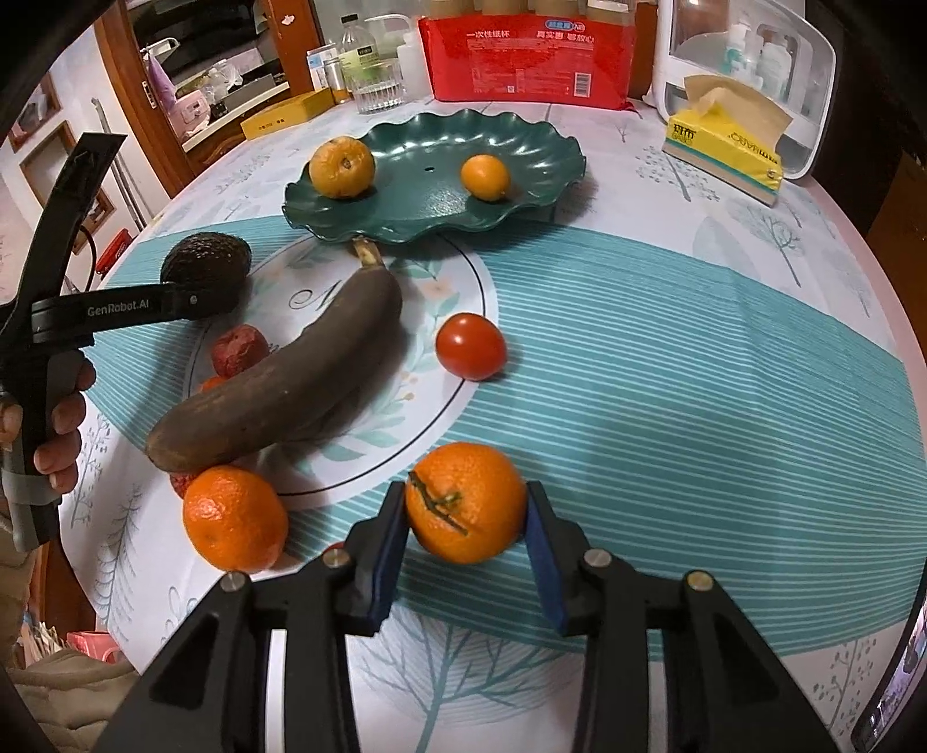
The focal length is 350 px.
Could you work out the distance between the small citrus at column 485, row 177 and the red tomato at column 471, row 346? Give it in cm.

13.7

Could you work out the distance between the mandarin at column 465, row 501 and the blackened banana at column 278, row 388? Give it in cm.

8.2

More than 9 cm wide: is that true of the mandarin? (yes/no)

No

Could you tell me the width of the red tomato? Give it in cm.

3.1

